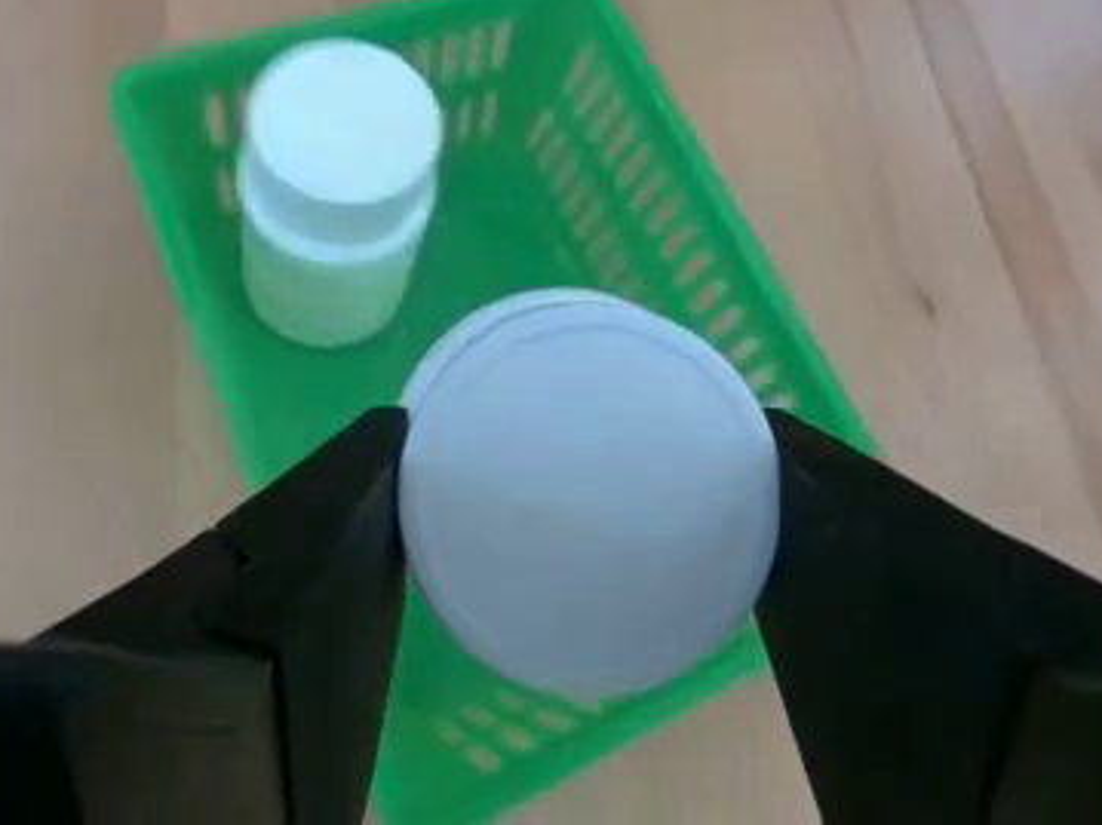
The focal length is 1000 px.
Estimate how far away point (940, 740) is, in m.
0.07
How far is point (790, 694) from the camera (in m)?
0.09
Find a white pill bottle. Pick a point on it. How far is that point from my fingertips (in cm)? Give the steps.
Where the fingertips would meet: pixel (552, 457), depth ≈ 11.0 cm
White pill bottle: pixel (590, 483), depth ≈ 9.8 cm
Forward = object depth − fingertip depth = 9.8 − 11.0 = -1.2 cm
Right of the fingertips ≈ 0.3 cm
Down from the fingertips ≈ 0.1 cm
Distance = √(forward² + right² + down²) = √((-1.2)² + 0.3² + 0.1²) = 1.2 cm
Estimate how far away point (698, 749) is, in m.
0.22
